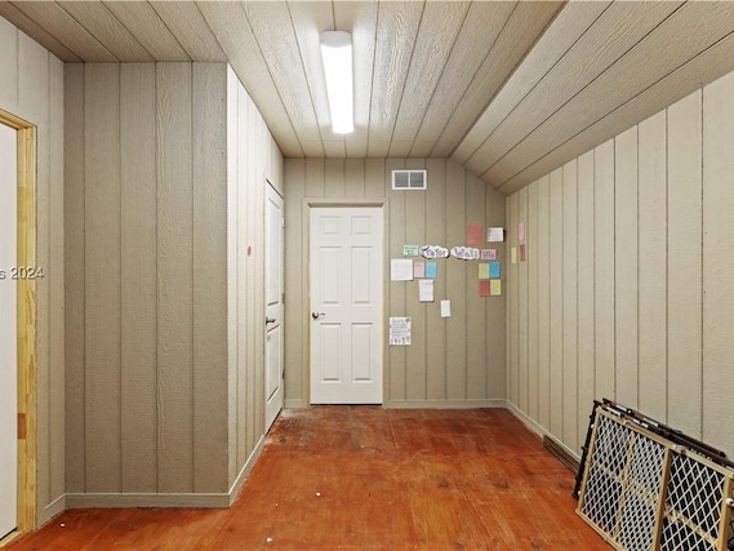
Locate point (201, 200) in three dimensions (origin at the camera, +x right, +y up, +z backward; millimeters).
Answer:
(-937, 424, -2601)

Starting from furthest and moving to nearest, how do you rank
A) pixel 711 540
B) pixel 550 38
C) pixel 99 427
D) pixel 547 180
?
pixel 547 180
pixel 99 427
pixel 550 38
pixel 711 540

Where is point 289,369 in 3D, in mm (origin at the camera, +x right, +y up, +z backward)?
(-773, -937, -4588)

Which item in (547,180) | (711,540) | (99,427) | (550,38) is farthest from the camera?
(547,180)

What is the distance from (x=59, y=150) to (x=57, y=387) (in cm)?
131

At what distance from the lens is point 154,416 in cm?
258

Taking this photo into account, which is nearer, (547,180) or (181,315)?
(181,315)

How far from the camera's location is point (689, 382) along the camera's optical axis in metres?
2.12

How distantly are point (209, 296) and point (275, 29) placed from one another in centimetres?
143

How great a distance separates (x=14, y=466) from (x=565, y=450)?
329 centimetres

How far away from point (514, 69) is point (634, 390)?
6.23 feet

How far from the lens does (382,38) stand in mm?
2319

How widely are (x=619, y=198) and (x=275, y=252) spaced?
8.98 feet

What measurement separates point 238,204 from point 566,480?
2.70 m

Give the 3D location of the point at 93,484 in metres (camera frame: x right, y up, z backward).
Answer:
(-1.53, -1.17, -2.56)

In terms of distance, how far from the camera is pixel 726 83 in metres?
1.90

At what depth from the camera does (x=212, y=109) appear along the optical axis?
8.53ft

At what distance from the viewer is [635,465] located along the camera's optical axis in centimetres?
231

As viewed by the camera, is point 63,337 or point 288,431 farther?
point 288,431

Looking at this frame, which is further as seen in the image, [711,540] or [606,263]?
[606,263]

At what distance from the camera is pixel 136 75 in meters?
2.58

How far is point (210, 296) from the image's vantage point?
2.60m

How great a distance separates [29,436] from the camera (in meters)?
2.30
